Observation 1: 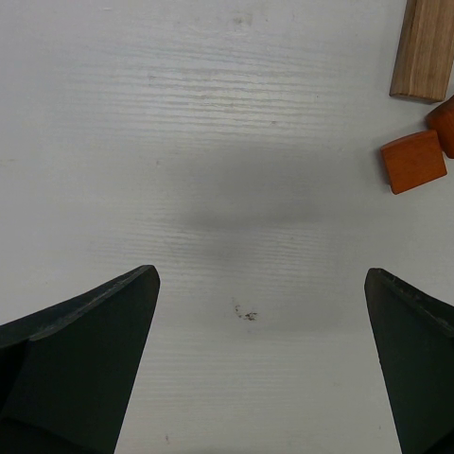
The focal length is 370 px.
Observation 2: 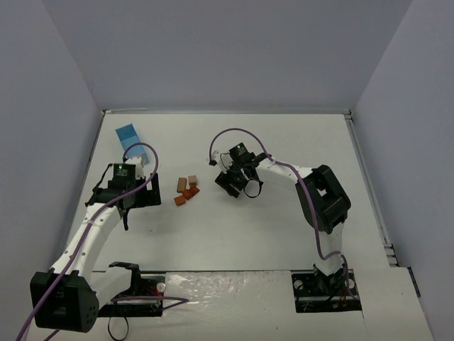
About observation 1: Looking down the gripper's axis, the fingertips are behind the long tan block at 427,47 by 13.6 cm.
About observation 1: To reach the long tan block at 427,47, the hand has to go right.
